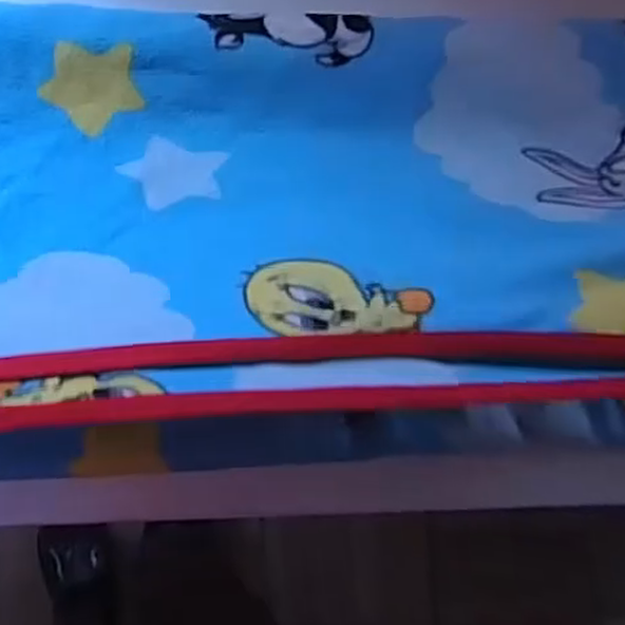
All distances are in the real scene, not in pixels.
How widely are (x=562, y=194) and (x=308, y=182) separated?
180 millimetres

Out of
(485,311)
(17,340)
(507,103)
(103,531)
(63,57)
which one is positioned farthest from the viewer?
(103,531)

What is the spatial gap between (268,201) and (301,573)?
847 mm

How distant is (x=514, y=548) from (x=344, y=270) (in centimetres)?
102.9

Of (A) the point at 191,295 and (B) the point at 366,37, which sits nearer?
(A) the point at 191,295

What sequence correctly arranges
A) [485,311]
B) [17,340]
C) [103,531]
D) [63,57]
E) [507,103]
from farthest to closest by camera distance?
[103,531] → [507,103] → [63,57] → [485,311] → [17,340]

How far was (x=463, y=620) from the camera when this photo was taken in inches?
54.16

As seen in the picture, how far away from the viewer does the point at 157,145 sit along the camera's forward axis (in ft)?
1.840

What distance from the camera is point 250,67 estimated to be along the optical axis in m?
0.582

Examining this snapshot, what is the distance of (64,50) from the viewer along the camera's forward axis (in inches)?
21.38

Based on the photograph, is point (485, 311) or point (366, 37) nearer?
point (485, 311)

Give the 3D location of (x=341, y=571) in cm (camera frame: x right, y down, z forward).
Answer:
(3.9, 41.9, 128.1)

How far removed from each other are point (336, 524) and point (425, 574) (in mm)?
200

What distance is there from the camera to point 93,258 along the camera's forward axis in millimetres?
480

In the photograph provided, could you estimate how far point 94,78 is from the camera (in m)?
0.548

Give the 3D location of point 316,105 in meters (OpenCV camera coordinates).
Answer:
(0.000, -0.162, 0.596)

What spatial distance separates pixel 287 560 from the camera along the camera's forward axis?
1231 mm

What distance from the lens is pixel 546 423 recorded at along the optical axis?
0.634 metres

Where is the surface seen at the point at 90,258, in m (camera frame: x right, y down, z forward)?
(-0.146, -0.036, 0.480)

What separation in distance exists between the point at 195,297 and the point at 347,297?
93mm

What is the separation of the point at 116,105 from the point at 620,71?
0.391 metres

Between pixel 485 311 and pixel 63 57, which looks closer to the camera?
pixel 485 311

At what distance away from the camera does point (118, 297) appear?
45.8cm
